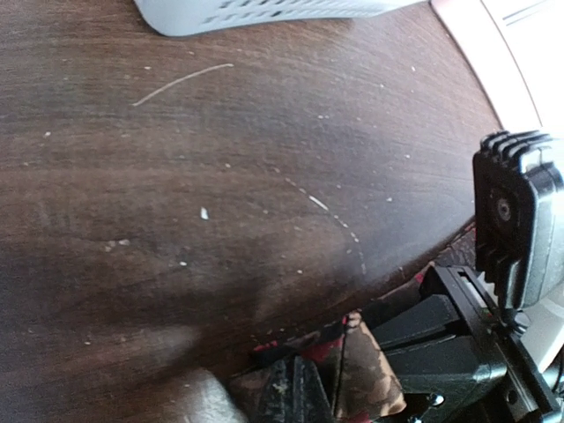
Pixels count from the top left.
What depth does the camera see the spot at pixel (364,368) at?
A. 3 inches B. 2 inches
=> A.
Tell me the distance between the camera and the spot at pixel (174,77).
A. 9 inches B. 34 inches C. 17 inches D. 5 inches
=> D.
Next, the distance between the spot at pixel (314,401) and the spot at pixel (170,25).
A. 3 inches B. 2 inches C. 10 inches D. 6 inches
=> D.
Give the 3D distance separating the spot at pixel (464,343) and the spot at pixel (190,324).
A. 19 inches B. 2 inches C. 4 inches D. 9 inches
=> C.
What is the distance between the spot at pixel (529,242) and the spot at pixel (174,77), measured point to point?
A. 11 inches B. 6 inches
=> B.
